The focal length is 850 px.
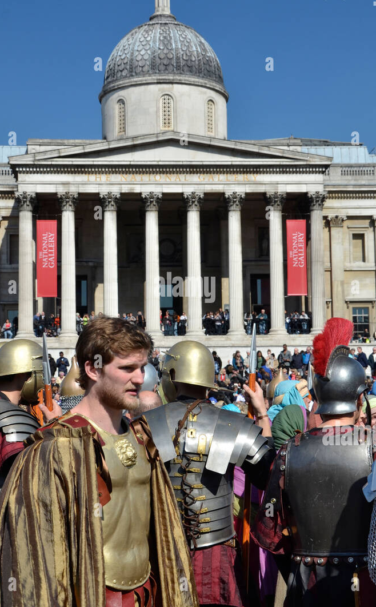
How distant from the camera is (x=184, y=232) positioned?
150 ft

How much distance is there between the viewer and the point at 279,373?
1002cm

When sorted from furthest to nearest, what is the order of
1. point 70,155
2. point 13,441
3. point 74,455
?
point 70,155 > point 13,441 > point 74,455

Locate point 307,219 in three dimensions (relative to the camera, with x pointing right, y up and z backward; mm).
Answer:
(6181, 4372, -44021)

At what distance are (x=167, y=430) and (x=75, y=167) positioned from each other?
36.6 meters

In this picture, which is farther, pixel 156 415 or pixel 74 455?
pixel 156 415

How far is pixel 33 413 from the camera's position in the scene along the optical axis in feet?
24.4

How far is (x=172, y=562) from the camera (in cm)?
411

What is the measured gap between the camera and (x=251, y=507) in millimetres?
7289

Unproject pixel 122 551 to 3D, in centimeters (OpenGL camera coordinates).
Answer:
(-31, -116, -394)

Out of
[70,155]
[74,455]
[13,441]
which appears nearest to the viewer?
[74,455]

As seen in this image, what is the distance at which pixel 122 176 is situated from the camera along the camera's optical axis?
4107 centimetres

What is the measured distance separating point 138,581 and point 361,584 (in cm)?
137

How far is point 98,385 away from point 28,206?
38.2m

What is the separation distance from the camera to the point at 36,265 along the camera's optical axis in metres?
40.4

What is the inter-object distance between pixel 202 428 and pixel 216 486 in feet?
1.34

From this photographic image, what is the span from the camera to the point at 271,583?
6.69 metres

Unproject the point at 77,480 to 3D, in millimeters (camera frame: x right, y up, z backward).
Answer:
(-478, -764, -3649)

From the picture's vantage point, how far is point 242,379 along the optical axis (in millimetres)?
24995

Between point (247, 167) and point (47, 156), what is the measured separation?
31.7ft

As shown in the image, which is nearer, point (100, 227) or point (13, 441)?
point (13, 441)

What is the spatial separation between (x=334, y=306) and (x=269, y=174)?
8683mm

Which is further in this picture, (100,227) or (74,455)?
(100,227)
